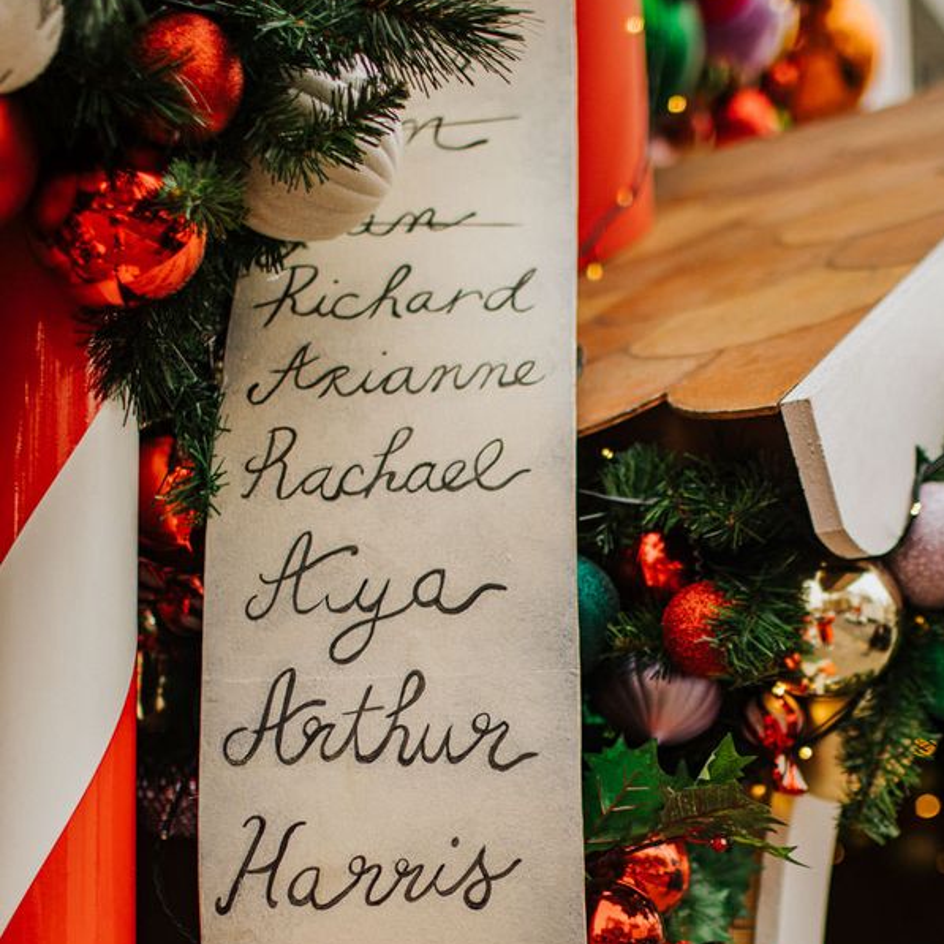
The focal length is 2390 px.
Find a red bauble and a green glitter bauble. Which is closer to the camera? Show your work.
Red bauble: pixel (114, 237), depth ≈ 125.0 cm
Green glitter bauble: pixel (593, 611), depth ≈ 147.7 cm
Comparison: 125.0 < 147.7
Closer to the camera: red bauble
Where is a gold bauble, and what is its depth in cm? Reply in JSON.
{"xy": [846, 628], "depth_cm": 147.4}
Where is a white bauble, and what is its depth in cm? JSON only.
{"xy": [326, 192], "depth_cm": 134.0}
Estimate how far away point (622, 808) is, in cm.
141.7
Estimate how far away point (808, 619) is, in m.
1.471
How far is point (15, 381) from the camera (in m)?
1.328
